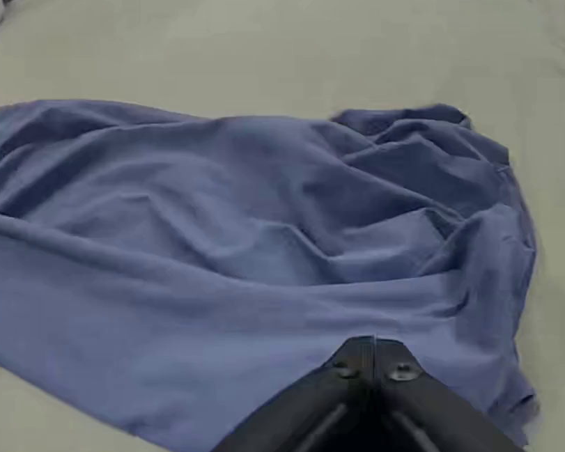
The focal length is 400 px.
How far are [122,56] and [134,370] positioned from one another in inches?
18.84

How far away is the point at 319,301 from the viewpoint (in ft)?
0.78

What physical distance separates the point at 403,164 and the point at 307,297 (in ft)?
0.40

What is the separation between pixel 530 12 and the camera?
1.644 feet

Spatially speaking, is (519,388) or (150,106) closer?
(519,388)

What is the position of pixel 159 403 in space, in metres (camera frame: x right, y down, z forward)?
(-0.077, 0.106, 0.223)

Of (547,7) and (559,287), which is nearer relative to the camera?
(559,287)

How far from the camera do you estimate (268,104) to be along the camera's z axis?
410 mm

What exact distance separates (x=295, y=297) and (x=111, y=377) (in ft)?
0.43

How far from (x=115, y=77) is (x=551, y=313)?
0.56m

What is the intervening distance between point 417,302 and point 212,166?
195 mm

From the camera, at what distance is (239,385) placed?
0.22 m

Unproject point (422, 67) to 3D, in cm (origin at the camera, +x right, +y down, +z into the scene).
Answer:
(16.1, -18.7, 42.1)

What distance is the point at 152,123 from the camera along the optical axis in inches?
15.05

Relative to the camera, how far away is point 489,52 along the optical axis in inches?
16.89

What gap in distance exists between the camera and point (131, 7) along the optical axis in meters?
0.69

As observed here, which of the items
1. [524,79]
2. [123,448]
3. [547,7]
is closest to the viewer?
[123,448]

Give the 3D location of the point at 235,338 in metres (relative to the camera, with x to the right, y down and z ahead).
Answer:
(-0.031, 0.069, 0.243)

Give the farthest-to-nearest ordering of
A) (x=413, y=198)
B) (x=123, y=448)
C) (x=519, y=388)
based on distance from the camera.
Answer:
1. (x=413, y=198)
2. (x=123, y=448)
3. (x=519, y=388)

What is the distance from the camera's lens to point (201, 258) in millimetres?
279

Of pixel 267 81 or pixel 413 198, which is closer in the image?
pixel 413 198

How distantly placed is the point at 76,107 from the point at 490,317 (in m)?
0.44

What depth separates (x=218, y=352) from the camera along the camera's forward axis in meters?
0.24
